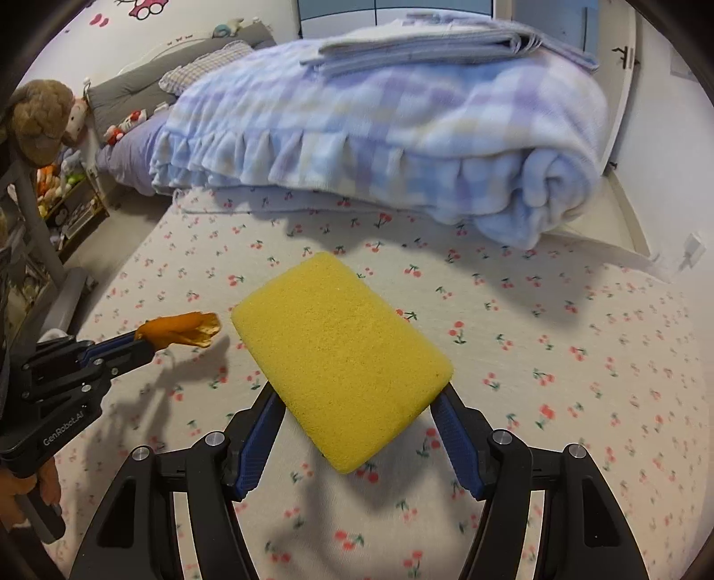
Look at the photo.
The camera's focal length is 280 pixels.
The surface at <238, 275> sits 23 cm from the camera.
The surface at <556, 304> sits 19 cm from the camera.
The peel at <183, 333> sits 16 cm from the camera.
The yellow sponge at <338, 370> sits 10 cm from the camera.
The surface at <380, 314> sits 11 cm from the camera.
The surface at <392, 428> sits 9 cm from the camera.
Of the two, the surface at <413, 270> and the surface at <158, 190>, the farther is the surface at <158, 190>.
